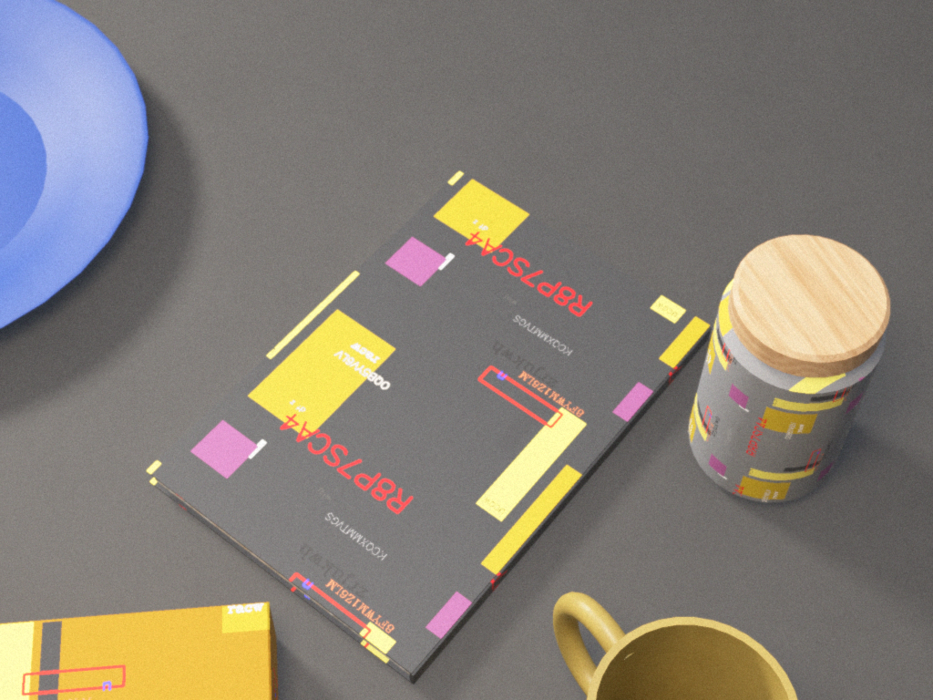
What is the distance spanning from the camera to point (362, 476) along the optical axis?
67.8cm

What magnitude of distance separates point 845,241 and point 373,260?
23.6cm

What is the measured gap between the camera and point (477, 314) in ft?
2.388

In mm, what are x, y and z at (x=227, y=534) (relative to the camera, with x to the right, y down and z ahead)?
(-104, 80, 671)

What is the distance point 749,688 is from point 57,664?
266 mm

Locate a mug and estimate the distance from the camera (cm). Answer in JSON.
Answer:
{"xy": [665, 658], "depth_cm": 58.1}

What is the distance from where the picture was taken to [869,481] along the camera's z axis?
2.275 ft

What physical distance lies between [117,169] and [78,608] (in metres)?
0.228

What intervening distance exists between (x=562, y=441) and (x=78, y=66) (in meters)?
0.331

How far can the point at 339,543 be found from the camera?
2.164 ft

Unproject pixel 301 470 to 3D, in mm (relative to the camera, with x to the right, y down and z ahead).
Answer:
(-73, 53, 679)

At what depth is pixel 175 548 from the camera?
2.195 ft

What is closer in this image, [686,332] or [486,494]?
[486,494]

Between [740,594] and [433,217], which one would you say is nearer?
[740,594]

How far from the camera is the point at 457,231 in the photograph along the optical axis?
2.479 feet

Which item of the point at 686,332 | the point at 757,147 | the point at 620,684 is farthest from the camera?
the point at 757,147

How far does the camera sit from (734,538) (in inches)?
26.63

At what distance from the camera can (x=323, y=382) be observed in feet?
2.314
